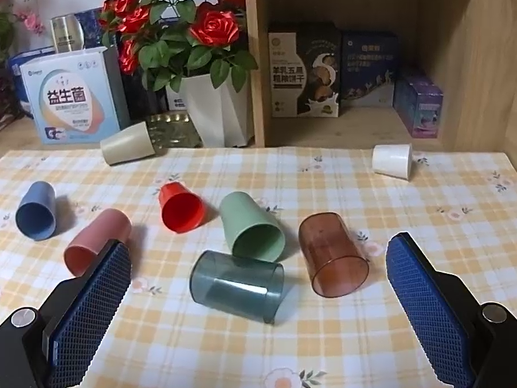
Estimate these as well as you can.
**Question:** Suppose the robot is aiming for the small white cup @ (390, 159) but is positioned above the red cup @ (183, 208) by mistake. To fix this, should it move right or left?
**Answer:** Right.

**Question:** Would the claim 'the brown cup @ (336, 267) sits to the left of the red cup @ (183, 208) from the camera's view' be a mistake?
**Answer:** Yes.

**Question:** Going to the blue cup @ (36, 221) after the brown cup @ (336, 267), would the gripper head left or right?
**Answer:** Left.

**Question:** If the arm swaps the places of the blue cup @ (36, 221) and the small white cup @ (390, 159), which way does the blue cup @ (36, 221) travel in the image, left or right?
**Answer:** Right.

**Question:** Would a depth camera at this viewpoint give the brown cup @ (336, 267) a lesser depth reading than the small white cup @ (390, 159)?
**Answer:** Yes.

